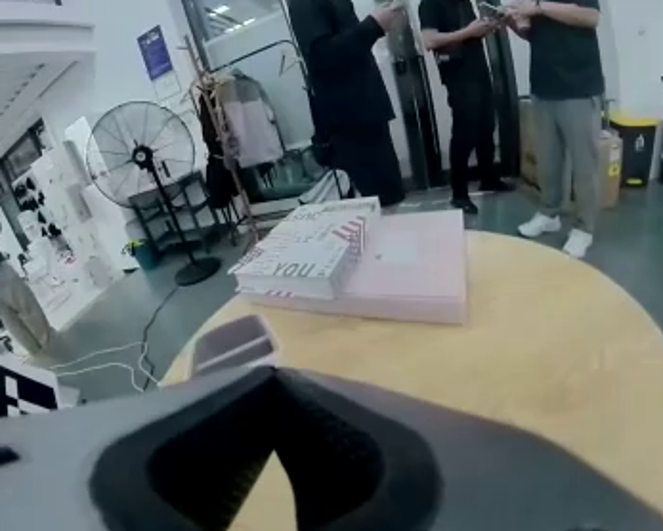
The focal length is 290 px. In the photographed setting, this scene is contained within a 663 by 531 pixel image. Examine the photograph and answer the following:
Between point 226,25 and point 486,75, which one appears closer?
point 486,75

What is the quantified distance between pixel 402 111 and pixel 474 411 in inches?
96.73

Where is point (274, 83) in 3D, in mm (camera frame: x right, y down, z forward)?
(-444, -1533, 2094)

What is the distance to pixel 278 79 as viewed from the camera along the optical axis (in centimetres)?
207.4

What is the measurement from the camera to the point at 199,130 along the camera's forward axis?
2142 mm

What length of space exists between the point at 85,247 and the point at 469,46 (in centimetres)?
404.1

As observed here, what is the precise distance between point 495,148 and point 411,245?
2413 millimetres

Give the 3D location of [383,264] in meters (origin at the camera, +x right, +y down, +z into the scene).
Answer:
(0.072, -0.001, 0.407)

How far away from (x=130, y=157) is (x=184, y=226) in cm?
93.6

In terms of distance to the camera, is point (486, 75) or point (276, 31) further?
point (276, 31)

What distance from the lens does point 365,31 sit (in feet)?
2.685

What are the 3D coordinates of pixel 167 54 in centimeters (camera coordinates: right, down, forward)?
(-133.2, -177.1, 177.4)

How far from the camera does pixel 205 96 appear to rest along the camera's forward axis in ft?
5.379

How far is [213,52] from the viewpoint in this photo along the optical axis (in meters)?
2.015

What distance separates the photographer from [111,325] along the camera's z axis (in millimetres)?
1781

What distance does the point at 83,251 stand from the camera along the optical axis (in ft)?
8.501

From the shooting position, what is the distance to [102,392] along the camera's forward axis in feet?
4.029

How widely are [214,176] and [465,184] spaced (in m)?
2.005

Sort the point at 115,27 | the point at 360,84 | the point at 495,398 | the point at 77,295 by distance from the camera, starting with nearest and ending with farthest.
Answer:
the point at 495,398, the point at 360,84, the point at 115,27, the point at 77,295

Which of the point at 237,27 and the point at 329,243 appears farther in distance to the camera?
the point at 237,27

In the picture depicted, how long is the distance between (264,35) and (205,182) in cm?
140.8

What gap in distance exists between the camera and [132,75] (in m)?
1.863

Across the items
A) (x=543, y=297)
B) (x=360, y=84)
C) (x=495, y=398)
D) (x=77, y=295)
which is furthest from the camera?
(x=77, y=295)
